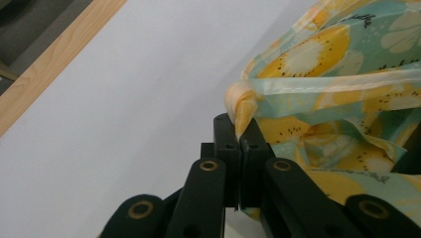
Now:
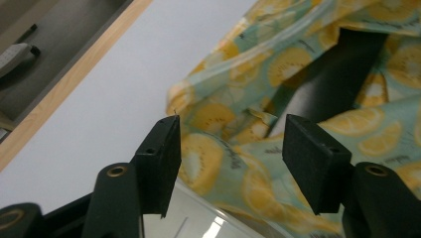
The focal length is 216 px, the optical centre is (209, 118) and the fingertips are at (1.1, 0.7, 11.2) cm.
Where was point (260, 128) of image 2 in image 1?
[382, 164]
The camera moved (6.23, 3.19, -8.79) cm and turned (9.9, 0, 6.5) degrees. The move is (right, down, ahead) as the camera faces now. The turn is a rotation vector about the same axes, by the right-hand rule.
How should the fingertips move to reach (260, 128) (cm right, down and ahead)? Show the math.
Match in image 1: (382, 164)
Lens distortion: small
Corrected for the turn = (382, 164) rotated by (-9.9, 0, -6.5) degrees = (396, 183)
Parallax in x = 396 − 260 = 136 px
Pixels from centre = 396 − 209 = 187 px
Depth = (focal length × move right − pixels from centre × move ahead) ÷ parallax = (216 × 6.23 − 187 × (-8.79)) ÷ 136 = (1345.68 − (-1643.73)) ÷ 136 = 2989.41 ÷ 136 = 22.0 cm
Right of the camera = (x − centre x) × depth ÷ focal length = (260 − 209) × 22.0 ÷ 216 = 5.2 cm
Down from the camera = (y − centre y) × depth ÷ focal length = (128 − 118) × 22.0 ÷ 216 = 1.0 cm
Offset = (right, down, depth) − fingertips = (5.2, 1.0, 22.0) − (1.1, 0.7, 11.2) = (4.1, 0.3, 10.8) cm
Would the fingertips close on that exact spot? no
